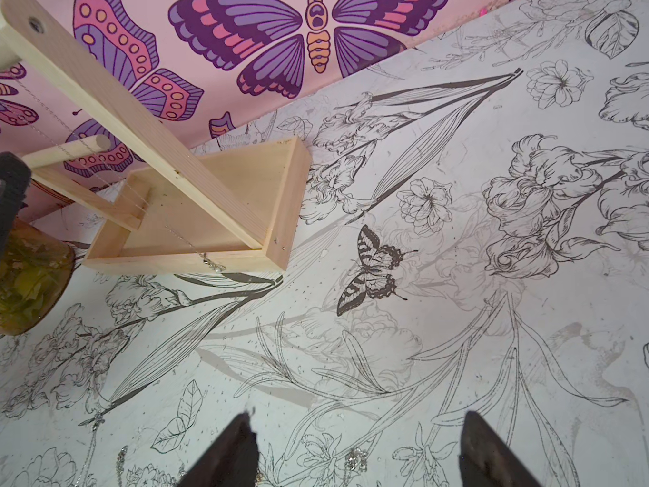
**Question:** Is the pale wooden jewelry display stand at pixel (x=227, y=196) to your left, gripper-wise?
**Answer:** yes

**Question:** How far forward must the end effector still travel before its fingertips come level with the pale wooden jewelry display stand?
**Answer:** 21.5 centimetres from the fingertips.

